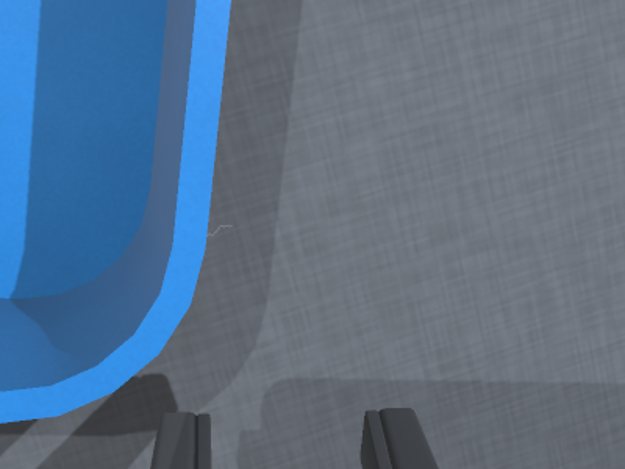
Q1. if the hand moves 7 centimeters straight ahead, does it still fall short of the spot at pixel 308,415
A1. no

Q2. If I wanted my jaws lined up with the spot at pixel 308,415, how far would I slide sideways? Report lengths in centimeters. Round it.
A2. right by 1

